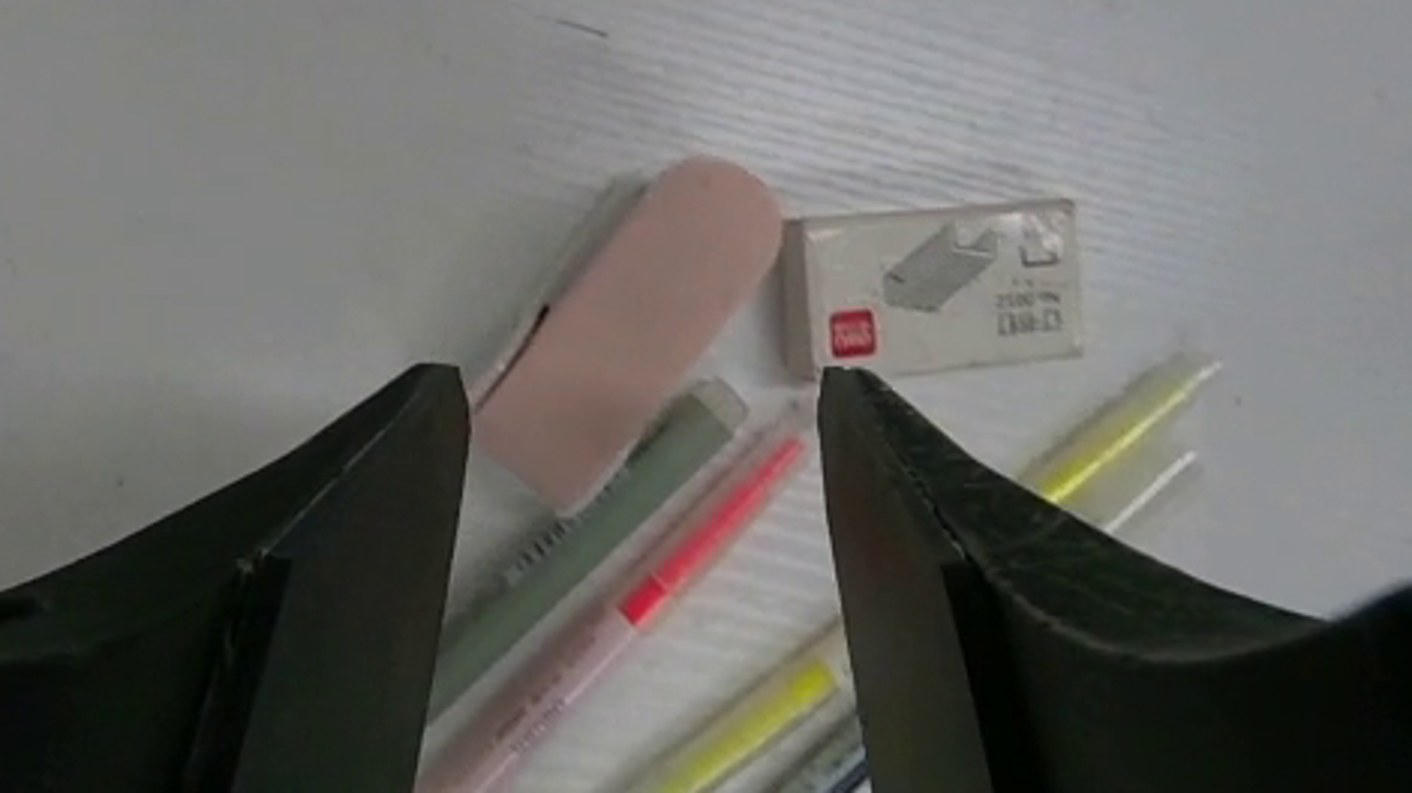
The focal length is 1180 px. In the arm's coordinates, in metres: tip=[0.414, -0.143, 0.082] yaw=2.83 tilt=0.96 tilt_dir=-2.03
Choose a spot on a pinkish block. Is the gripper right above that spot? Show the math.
Pinkish block: at (647, 313)
Going straight down, the gripper lands at: (600, 380)
Offset right in the picture ~ 0.007 m
Offset up in the picture ~ 0.010 m
Picture right, in the arm's axes = (cos(yaw), sin(yaw)) = (cos(2.83), sin(2.83)) = (-0.952, 0.307)
Picture up, in the arm's axes = (-sin(yaw), cos(yaw)) = (-0.307, -0.952)
Move = offset right * picture right + offset up * picture up = 0.007 * (-0.952, 0.307) + 0.010 * (-0.307, -0.952) = (-0.010, -0.007) m
Goal = tip + move = (0.414, -0.143) + (-0.010, -0.007) = (0.404, -0.150) m
Distance to move = sqrt((-0.010)**2 + (-0.007)**2) = 0.012 m
Lined up (within 0.02 m)? 0.012 < 0.02, so yes
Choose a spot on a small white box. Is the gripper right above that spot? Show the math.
Small white box: at (938, 286)
Going straight down, the gripper lands at: (600, 380)
Offset right in the picture ~ 0.065 m
Offset up in the picture ~ 0.016 m
Picture right, in the arm's axes = (cos(yaw), sin(yaw)) = (cos(2.83), sin(2.83)) = (-0.952, 0.307)
Picture up, in the arm's axes = (-sin(yaw), cos(yaw)) = (-0.307, -0.952)
Move = offset right * picture right + offset up * picture up = 0.065 * (-0.952, 0.307) + 0.016 * (-0.307, -0.952) = (-0.067, 0.005) m
Goal = tip + move = (0.414, -0.143) + (-0.067, 0.005) = (0.347, -0.138) m
Distance to move = sqrt((-0.067)**2 + 0.005**2) = 0.067 m
Lined up (within 0.02 m)? 0.067 >= 0.02, so no
